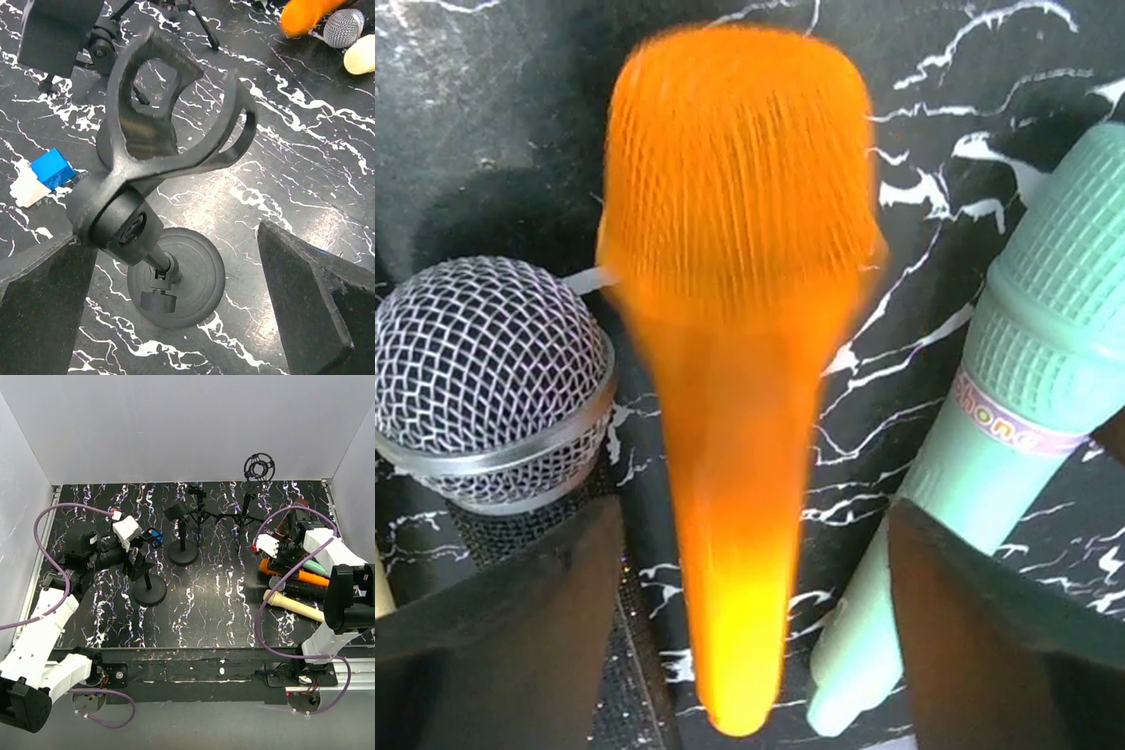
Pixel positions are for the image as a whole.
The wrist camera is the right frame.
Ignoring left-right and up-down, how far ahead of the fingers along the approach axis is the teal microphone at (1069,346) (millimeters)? 26 millimeters
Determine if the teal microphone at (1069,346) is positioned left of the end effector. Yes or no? No
